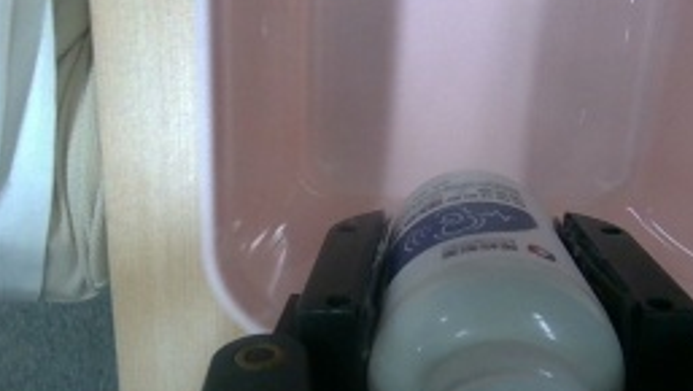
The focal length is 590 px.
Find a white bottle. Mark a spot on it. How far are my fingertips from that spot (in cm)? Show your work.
Where the fingertips would meet: at (460, 271), depth ≈ 11.2 cm
White bottle: at (497, 376), depth ≈ 6.2 cm
Forward = object depth - fingertip depth = 6.2 - 11.2 = -5.0 cm
Right of the fingertips ≈ 0.0 cm
Down from the fingertips ≈ 0.8 cm
Straight-line distance = √(forward² + right² + down²) = √((-5.0)² + 0.0² + 0.8²) = 5.1 cm
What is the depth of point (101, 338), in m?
0.911
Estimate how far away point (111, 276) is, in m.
0.265
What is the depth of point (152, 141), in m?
0.246
